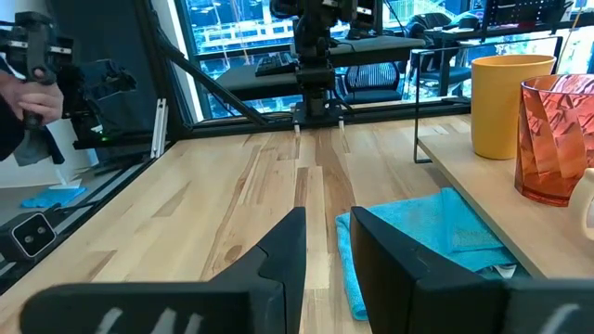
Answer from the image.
1. The point at (266, 73) is how far from the camera?
Approx. 1208 mm
2. The point at (270, 314) is how far from the camera?
Approx. 44 mm
3. The point at (10, 210) is how far from the camera?
Approx. 2457 mm
4. The point at (433, 61) is how far from the camera?
Approx. 3158 mm
5. The point at (542, 301) is how far from the camera?
Approx. 35 mm
6. The point at (324, 267) is how far from the camera?
Approx. 314 mm
7. What's the camera depth reading for the point at (511, 110)?
Approx. 361 mm
